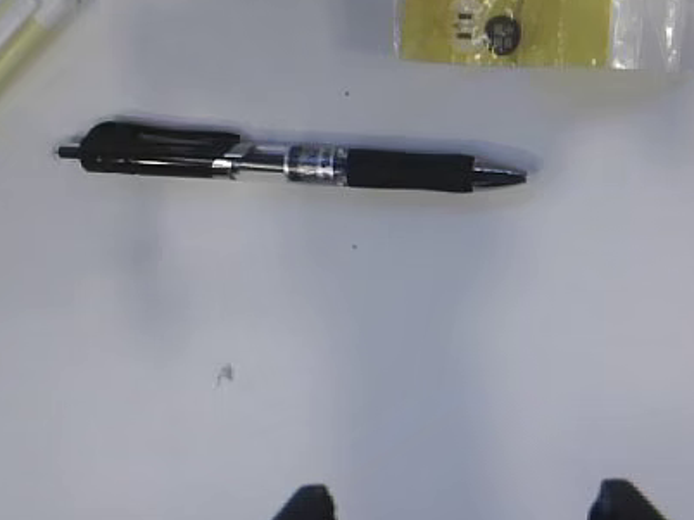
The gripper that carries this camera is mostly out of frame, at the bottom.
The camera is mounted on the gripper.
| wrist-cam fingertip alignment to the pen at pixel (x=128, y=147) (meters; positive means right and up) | -0.097, +0.016 |
